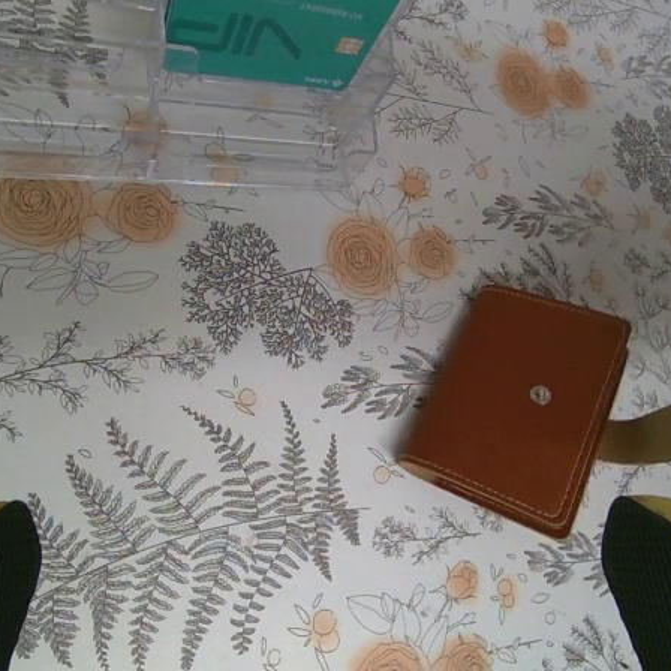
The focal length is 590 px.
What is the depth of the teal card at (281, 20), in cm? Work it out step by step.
Real size ≈ 8.7 cm
Endpoints: (170, 8), (381, 32)
Apparent size = √((381 - 170)² + (32 - 8)²) = 212 px
Depth = focal length × real size / apparent size = 590 × 8.7 / 212 = 24.2 cm
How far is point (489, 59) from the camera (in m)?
0.353
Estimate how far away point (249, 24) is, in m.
0.225
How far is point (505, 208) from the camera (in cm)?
33.3
